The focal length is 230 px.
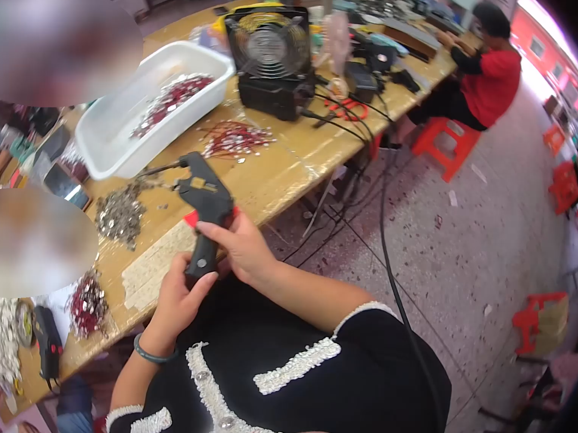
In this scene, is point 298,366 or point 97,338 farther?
point 97,338

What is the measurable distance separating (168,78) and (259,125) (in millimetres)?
332

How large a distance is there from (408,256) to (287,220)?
0.706 m

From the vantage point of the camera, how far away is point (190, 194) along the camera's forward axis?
31.1 cm

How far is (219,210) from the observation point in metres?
0.324

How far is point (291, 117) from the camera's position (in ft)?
1.527

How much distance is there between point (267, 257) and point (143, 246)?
9.68 inches

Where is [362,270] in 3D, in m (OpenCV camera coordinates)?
(0.381, 0.273, 1.137)

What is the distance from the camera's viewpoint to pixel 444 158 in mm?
1406

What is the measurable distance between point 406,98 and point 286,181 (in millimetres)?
433

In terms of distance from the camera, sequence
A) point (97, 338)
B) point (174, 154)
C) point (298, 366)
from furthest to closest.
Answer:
point (174, 154), point (97, 338), point (298, 366)

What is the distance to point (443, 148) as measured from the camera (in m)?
1.419

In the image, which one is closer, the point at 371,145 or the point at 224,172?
the point at 224,172

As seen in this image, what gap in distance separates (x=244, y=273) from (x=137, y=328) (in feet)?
0.787

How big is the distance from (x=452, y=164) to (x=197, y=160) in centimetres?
177.1

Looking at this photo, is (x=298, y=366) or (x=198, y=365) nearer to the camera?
(x=298, y=366)

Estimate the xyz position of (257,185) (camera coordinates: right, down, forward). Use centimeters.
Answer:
(-5.6, -5.6, 41.5)

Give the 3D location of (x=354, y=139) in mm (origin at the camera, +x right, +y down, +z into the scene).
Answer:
(139, -160, 458)

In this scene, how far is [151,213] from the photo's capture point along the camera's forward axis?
393 millimetres

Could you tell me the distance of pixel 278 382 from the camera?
7.27 inches

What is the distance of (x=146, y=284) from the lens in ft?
1.135

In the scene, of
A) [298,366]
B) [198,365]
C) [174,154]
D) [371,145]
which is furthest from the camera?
[371,145]

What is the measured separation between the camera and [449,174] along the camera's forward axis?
1.388m
